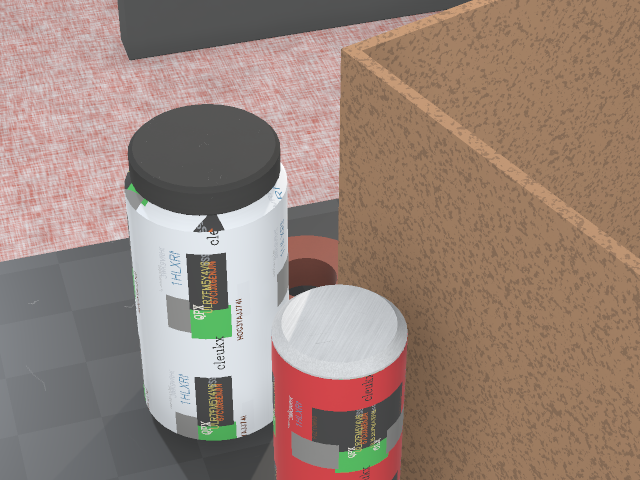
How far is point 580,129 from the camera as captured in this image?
2.249 ft

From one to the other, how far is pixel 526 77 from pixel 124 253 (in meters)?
0.279

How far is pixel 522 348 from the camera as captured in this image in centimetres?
54.7

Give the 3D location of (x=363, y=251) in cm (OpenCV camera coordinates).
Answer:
(1.8, 0.5, 62.2)

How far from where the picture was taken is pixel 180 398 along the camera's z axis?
69.7 cm

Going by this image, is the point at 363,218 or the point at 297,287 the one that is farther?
the point at 297,287

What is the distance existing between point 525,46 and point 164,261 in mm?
178

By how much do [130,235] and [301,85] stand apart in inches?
74.54

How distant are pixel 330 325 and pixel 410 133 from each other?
0.082 meters

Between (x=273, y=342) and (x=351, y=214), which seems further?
(x=351, y=214)

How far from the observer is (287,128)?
2439 mm

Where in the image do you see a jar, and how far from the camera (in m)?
(207, 266), 0.644 m

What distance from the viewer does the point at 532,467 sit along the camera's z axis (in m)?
0.571

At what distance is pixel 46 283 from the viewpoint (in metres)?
0.808

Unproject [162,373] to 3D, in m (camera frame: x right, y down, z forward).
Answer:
(-0.072, 0.061, 0.694)

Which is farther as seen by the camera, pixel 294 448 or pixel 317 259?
pixel 317 259

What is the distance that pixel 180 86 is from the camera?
2.534 m

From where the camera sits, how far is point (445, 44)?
602 mm
